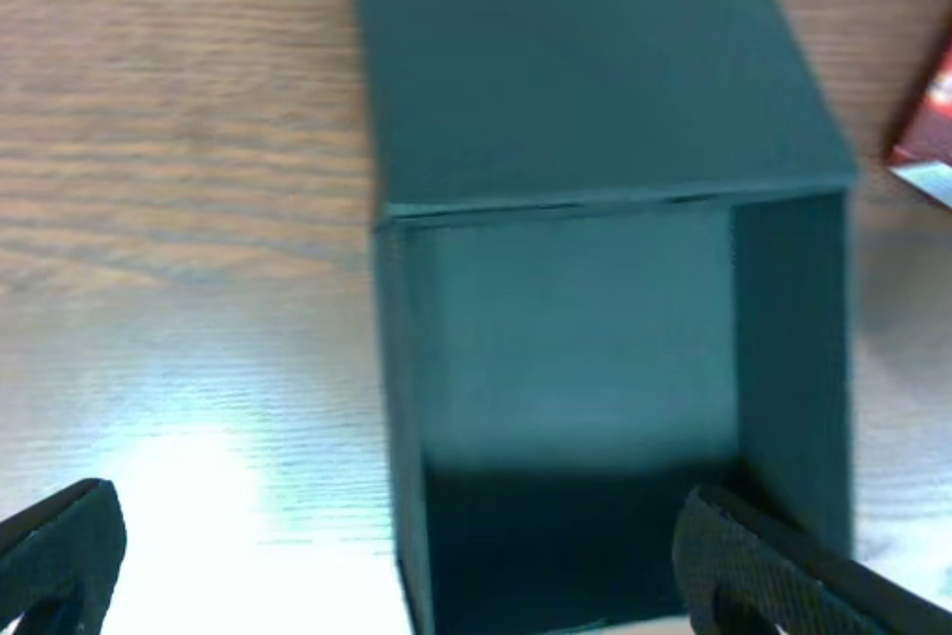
Query: Tell me the sideways offset of the red Hello Panda box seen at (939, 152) relative to the end effector. (Unit: cm)
Result: 29.3 right
Query: Is the red Hello Panda box still farther away than 10 centimetres along the line the tool tip is pointing?
Result: yes
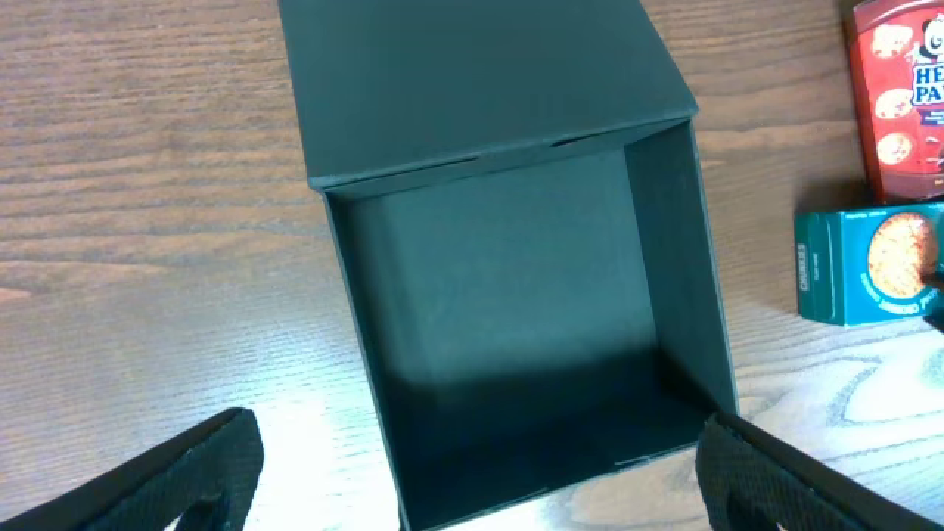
Query: Tell me the sideways offset of the red glossy snack pouch relative to the end effector. (Unit: cm)
Result: 27.8 right
Query: Is the cookie box seen at (866, 250) still farther away than 31 centimetres along the line the tool tip is pointing?
Result: no
